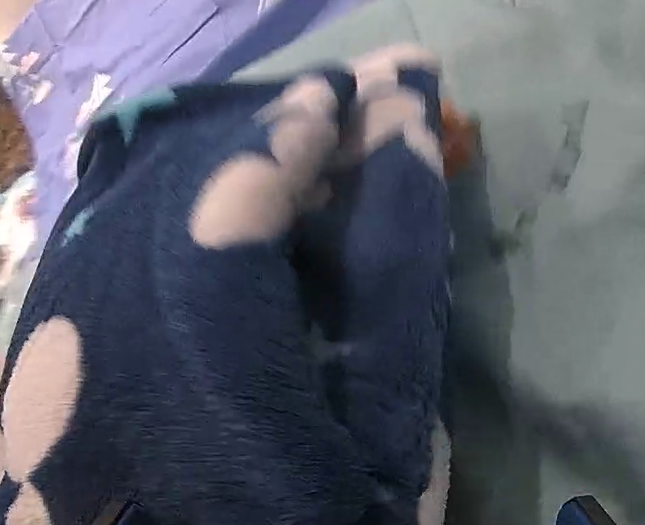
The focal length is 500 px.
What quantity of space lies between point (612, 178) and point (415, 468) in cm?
14.2

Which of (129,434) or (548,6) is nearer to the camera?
(129,434)

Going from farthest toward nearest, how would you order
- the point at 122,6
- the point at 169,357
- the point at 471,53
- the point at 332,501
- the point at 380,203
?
the point at 122,6 > the point at 471,53 > the point at 380,203 > the point at 169,357 > the point at 332,501

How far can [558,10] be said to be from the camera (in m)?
0.264

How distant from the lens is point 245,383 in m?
0.110

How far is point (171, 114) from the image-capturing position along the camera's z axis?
0.186m

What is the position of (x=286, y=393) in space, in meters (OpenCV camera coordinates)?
(-0.008, 0.029, 0.109)

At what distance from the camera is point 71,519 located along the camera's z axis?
0.110m

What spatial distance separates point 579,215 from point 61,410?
0.182m

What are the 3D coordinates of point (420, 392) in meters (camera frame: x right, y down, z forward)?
(0.022, 0.030, 0.111)

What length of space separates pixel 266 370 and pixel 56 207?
109.8 cm

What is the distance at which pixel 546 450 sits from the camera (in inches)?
4.87

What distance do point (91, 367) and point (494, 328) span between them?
12.3 centimetres

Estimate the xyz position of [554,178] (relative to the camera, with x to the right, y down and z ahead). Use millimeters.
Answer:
(90, -36, 184)

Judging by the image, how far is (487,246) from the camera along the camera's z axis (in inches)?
7.02

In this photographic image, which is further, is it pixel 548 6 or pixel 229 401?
pixel 548 6

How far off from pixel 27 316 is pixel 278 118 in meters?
0.109

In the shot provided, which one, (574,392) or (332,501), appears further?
(574,392)

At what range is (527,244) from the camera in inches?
6.71

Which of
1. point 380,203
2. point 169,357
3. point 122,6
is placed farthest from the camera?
point 122,6

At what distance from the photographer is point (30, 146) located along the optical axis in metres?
1.233

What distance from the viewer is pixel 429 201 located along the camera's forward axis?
146 mm

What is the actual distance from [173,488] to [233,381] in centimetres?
2.9
